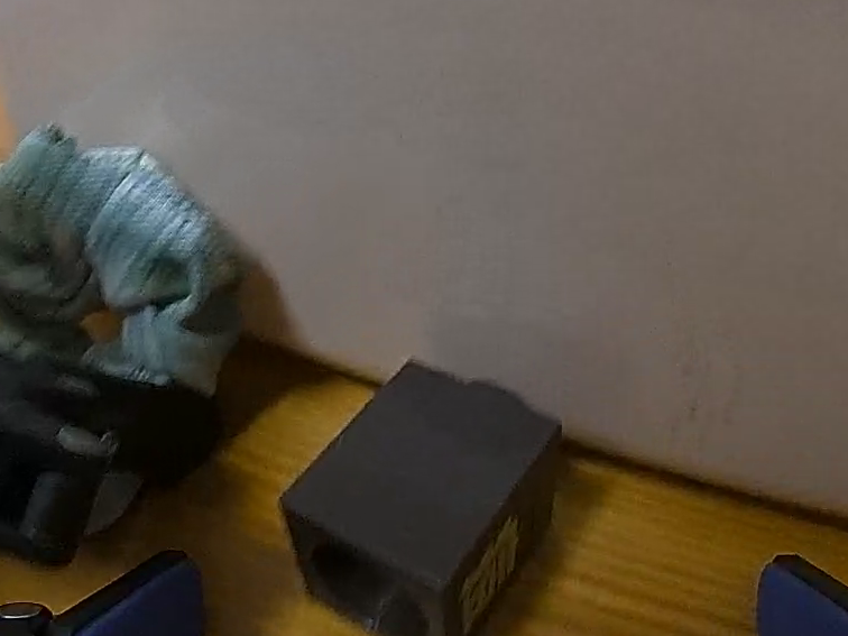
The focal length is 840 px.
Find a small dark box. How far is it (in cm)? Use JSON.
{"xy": [430, 525], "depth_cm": 13.2}
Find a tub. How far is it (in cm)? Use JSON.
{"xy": [660, 209], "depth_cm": 12.3}
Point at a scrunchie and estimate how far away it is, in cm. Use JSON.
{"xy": [99, 254], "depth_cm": 15.4}
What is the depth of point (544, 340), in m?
0.15
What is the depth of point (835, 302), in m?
0.12
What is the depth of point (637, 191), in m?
0.12
